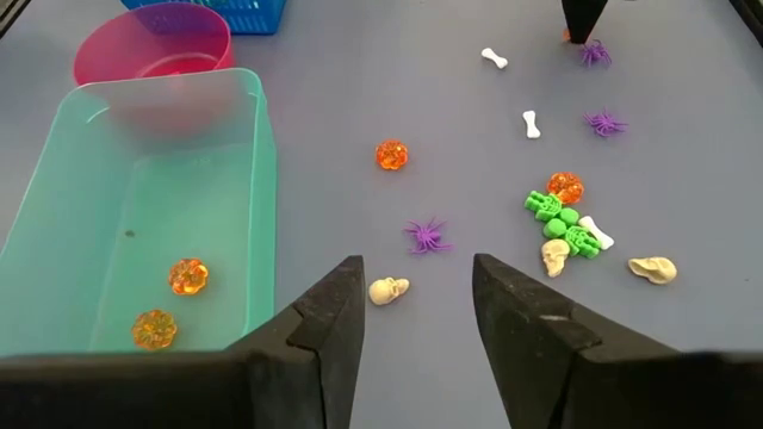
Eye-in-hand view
To place a cup beside the green skeleton on the side away from the orange pumpkin, should it go left or right of the green skeleton in the image?

right

If y grows downward from the top of the photo, does the green skeleton have a bigger y than the orange pumpkin?

yes

A speaker who always confuses left and right asks for 'the right one' of the green skeleton and the orange pumpkin in this picture. Which do they actually want, the orange pumpkin or the green skeleton?

the orange pumpkin

